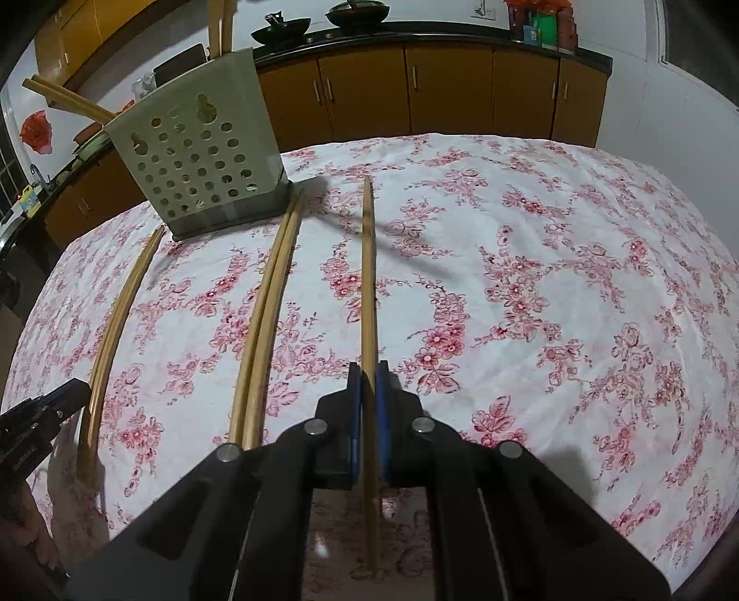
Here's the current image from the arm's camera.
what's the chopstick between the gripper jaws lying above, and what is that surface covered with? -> It's above the table, which is covered with a white cloth with a pink-red floral print.
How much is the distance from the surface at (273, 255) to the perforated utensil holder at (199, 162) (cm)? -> approximately 10.4cm
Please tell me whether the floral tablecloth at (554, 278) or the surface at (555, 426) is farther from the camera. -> the floral tablecloth at (554, 278)
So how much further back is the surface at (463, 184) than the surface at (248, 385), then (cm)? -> approximately 9.3cm
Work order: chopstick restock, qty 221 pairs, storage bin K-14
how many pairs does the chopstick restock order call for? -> The order calls for 221 pairs.
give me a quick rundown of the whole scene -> A gripper is reaching over a round-edged table in a kitchen, with several wooden chopsticks laid out and a perforated holder standing at the back left. Behind it are brown cabinets with a dark countertop holding pans and some containers. A second gripper is partly visible at the left edge.
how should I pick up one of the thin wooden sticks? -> Grip gently near the middle, jaws across it.
